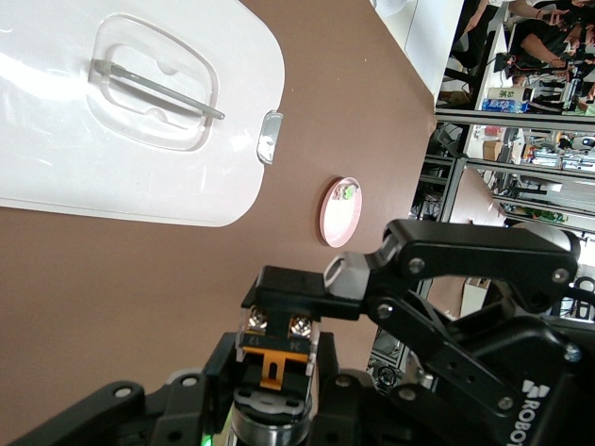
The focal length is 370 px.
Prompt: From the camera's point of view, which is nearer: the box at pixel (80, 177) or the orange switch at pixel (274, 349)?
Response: The orange switch.

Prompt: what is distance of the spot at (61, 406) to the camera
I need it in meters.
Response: 0.47 meters.

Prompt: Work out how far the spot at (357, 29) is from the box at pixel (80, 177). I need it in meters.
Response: 0.72 meters.

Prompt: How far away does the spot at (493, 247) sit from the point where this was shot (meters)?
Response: 0.13 meters.

